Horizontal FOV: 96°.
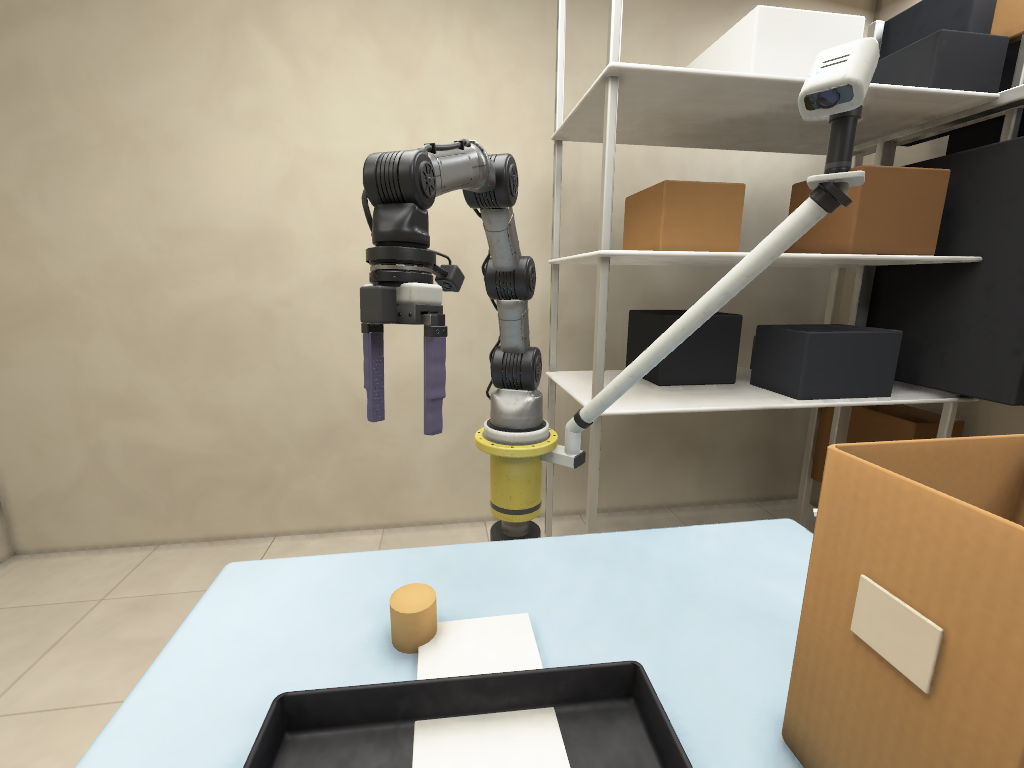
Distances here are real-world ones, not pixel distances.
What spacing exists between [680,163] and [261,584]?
226.1 cm

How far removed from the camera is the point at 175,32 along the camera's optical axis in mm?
1736

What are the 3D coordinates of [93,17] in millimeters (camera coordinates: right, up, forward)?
(-1523, 1334, 1689)

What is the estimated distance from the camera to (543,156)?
2.031m

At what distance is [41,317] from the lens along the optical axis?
1.866 metres

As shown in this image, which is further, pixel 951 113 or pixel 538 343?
pixel 538 343

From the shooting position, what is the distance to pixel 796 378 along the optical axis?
1.458 m

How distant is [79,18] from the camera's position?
168.4cm

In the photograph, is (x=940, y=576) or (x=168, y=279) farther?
(x=168, y=279)

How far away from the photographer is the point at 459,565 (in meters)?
0.722

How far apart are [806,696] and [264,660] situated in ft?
1.858

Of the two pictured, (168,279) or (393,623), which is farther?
(168,279)

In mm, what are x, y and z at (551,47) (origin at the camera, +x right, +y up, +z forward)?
(165, 1409, 1944)

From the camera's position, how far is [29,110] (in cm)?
171.8

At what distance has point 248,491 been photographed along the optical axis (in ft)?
7.032

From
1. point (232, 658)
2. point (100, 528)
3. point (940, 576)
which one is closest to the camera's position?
point (940, 576)

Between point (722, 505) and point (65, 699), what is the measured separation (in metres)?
2.741

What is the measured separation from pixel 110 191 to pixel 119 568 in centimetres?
153.9

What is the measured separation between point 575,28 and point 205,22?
143.7 centimetres

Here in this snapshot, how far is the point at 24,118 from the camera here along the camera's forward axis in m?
1.721

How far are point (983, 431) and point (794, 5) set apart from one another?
1.953 metres

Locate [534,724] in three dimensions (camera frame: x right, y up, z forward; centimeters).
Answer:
(2.2, -33.4, 45.5)

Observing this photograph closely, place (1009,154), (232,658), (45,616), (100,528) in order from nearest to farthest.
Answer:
(232,658), (1009,154), (45,616), (100,528)
